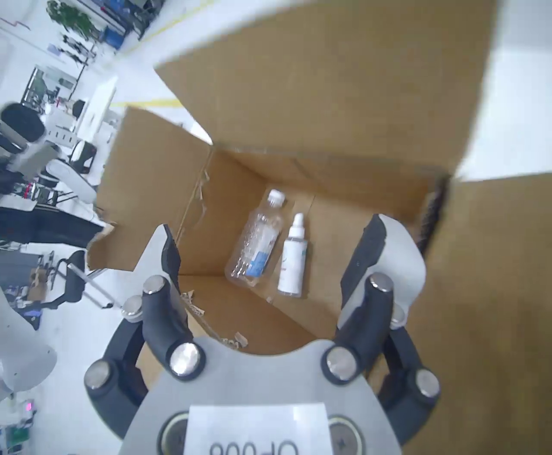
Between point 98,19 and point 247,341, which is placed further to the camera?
point 98,19

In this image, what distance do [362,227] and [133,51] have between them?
18.456ft

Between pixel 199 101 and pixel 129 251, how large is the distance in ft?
0.74

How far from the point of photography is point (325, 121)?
0.17 meters

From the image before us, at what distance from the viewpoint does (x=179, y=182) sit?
0.31 m

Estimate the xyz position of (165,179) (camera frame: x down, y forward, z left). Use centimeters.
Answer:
(-6.1, 29.9, 14.5)

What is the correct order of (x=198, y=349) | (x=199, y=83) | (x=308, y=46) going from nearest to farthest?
1. (x=198, y=349)
2. (x=308, y=46)
3. (x=199, y=83)

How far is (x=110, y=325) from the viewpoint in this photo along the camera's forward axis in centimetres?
202.6

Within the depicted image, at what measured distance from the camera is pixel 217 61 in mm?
175

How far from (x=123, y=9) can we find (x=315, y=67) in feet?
19.56

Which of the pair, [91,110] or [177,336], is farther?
[91,110]

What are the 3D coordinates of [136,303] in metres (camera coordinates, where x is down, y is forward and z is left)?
(0.032, 0.081, 0.051)

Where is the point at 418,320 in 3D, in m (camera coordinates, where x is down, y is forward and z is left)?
(0.061, 0.123, -0.096)

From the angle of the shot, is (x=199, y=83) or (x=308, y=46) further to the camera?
(x=199, y=83)

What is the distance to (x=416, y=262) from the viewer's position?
81mm

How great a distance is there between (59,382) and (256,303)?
380.8 cm

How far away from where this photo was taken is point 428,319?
117mm

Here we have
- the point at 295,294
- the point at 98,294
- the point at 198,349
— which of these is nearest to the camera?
the point at 198,349

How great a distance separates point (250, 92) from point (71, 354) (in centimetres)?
364.4

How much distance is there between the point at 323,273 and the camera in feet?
1.12

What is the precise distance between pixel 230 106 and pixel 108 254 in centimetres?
25.0

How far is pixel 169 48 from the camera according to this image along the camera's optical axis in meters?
2.77

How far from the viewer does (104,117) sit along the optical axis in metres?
1.59
